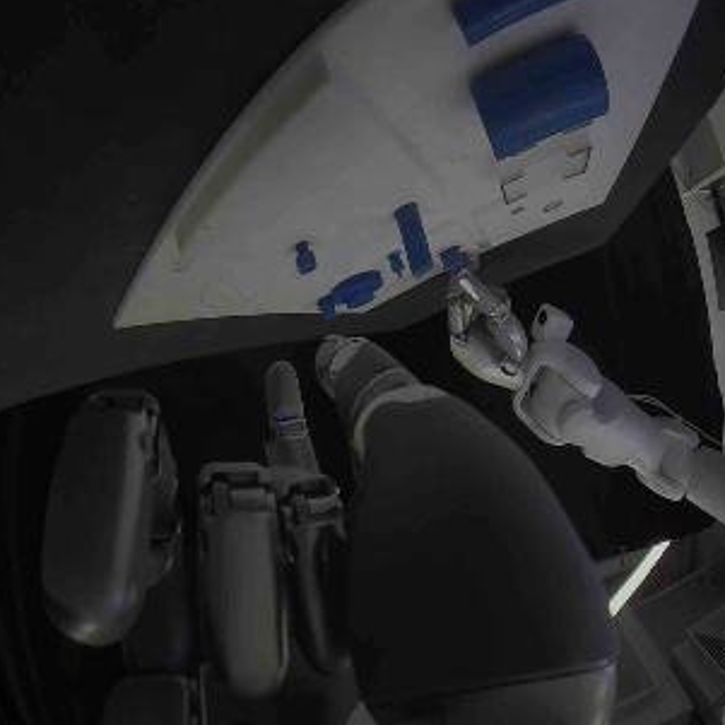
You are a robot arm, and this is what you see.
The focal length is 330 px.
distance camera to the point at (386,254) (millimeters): 330
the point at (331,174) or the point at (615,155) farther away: point at (615,155)
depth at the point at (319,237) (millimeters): 216
